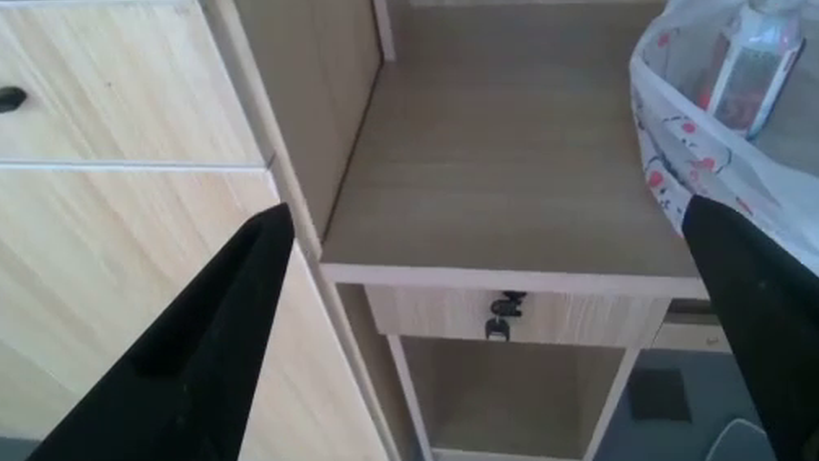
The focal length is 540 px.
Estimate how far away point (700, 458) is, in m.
0.96
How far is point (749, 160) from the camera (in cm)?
38.0
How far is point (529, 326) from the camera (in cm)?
51.4
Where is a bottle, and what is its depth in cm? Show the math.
Location: (759, 38)
Endpoints: (726, 27), (793, 61)
Size in pixels = sqrt((793 - 726)^2 + (61 - 27)^2) = 75 px
True size ≈ 5.2 cm
Distance from the camera = focal length * true size / size in pixels = 540 * 5.2 / 75 = 37.4 cm
